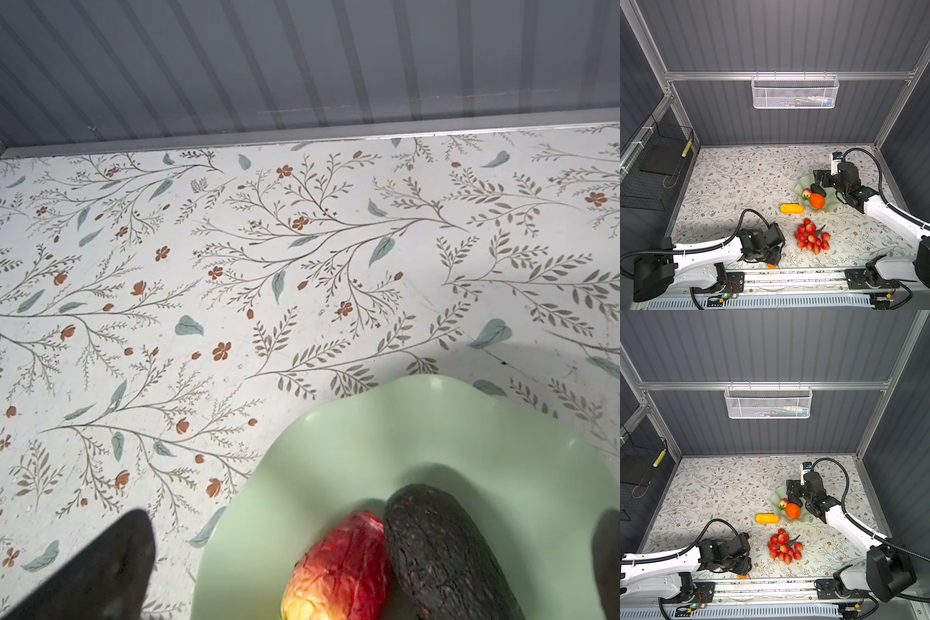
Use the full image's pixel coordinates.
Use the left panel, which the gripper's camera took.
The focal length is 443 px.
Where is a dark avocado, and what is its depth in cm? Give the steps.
Location: (451, 574)
Endpoints: (416, 614), (499, 566)
Apparent size = √((499 - 416)² + (614 - 566)²) = 96 px
Actual size ≈ 4.5 cm
Distance = focal length · actual size / apparent size = 443 · 4.5 / 96 = 20.8 cm
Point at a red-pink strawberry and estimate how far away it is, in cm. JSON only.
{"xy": [343, 580], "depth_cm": 22.0}
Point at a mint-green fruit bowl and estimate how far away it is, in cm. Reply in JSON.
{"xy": [353, 451], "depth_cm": 26.0}
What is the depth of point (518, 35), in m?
0.400
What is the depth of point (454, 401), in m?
0.243
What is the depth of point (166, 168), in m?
0.519
